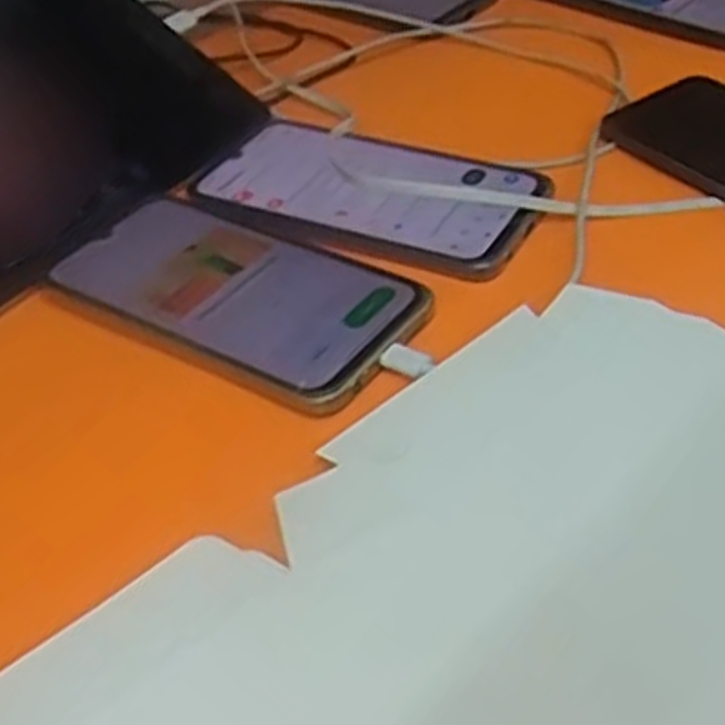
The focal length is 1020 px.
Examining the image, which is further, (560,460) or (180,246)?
(180,246)

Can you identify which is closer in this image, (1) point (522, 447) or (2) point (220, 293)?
(1) point (522, 447)

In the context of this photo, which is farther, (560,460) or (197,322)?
(197,322)

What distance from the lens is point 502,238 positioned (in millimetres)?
464

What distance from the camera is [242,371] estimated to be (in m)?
0.42

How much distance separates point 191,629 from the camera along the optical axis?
0.34m

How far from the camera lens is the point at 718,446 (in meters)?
0.34

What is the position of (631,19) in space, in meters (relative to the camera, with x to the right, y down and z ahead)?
(0.168, -0.215, 0.610)

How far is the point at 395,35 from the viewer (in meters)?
0.63

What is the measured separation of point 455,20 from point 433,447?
1.214 ft

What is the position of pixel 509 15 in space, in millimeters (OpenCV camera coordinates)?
(94, -223, 636)

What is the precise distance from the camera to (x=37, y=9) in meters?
0.55

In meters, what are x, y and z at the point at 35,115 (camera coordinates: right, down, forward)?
(-0.160, -0.124, 0.529)

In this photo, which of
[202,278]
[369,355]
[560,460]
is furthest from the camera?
[202,278]

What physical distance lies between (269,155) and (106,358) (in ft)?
0.45

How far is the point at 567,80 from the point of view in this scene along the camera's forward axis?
0.57 metres

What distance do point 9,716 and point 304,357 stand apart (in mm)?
160

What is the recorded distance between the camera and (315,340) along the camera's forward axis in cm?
41.9

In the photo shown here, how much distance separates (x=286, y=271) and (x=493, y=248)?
94 mm

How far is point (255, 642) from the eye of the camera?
0.33 m

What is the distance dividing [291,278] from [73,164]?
0.474 feet

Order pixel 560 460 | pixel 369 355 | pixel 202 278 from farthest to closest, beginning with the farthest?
1. pixel 202 278
2. pixel 369 355
3. pixel 560 460

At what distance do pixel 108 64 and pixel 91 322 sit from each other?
6.58 inches
